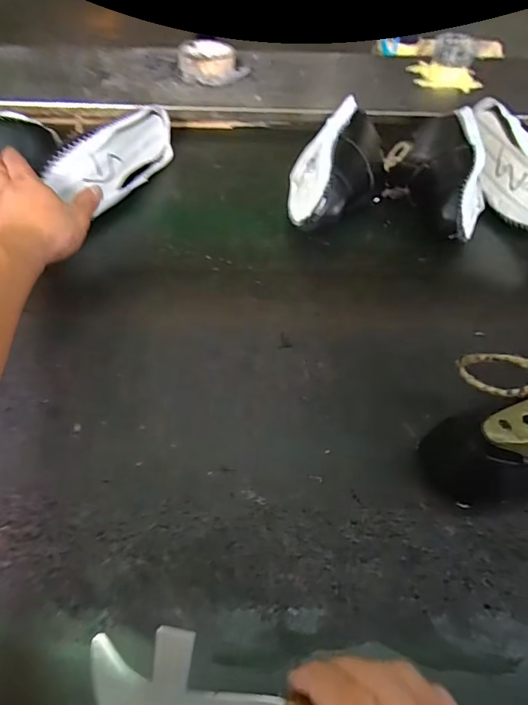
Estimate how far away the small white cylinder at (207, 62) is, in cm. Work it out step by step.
Edges: (177, 62), (237, 62)
Physical size ≈ 9.3 cm
Size in the image = 237 - 177 = 60 px
Focal length ≈ 460 px
Depth = focal length * physical size / size in the image = 460 * 9.3 / 60 = 71.3 cm
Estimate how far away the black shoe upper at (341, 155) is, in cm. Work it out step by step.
Edges: (374, 125), (293, 226)
Physical size ≈ 15.4 cm
Size in the image = sqrt((374 - 293)^2 + (226 - 125)^2) = 129 px
Depth = focal length * physical size / size in the image = 460 * 15.4 / 129 = 54.9 cm
